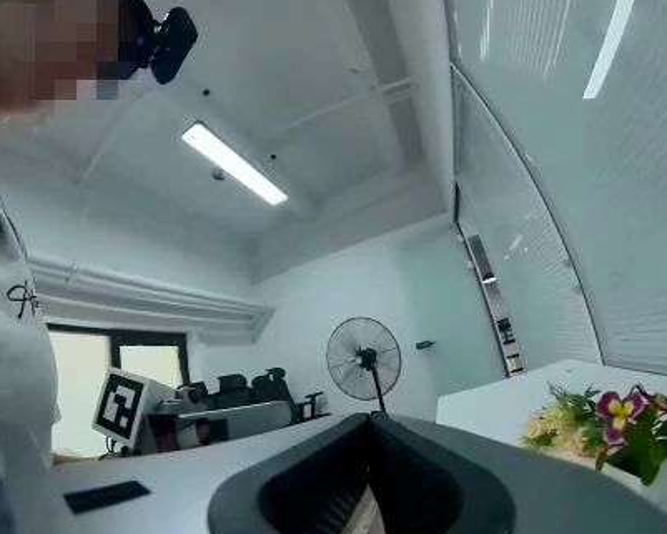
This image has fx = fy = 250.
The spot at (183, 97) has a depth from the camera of 6ft.
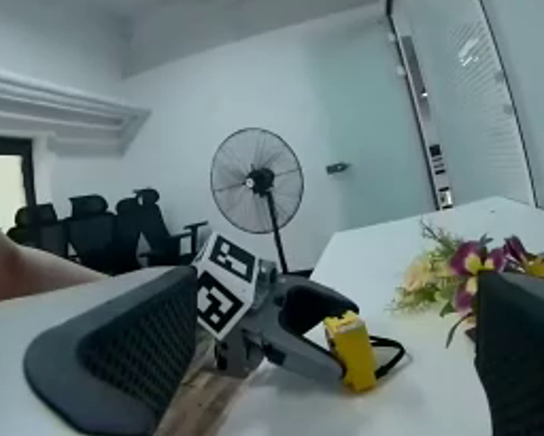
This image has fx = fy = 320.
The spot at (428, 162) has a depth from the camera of 8ft.
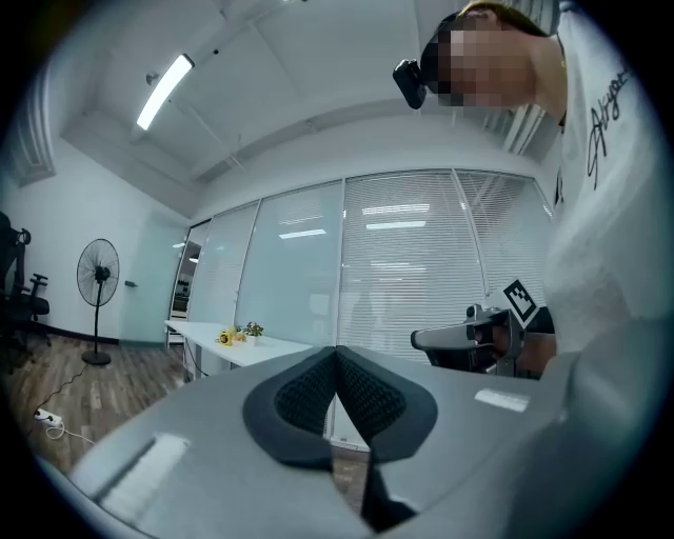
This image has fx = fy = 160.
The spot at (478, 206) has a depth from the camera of 3ft.
